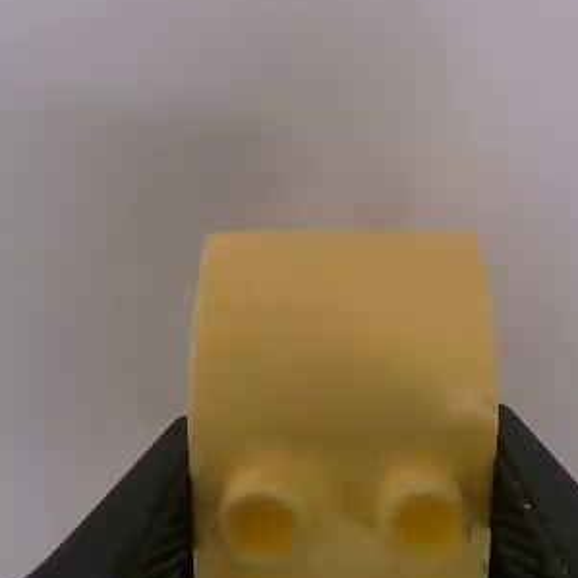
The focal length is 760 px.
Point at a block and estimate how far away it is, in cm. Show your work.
Pixel: (346, 370)
Edges: (190, 433), (495, 433)
Size in pixels = 495 - 190 = 305 px
Physical size ≈ 3.2 cm
Depth = focal length · physical size / size in pixels = 760 · 3.2 / 305 = 8.0 cm
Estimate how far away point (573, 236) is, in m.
0.121
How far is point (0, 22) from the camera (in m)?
0.116
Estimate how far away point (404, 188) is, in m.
0.120
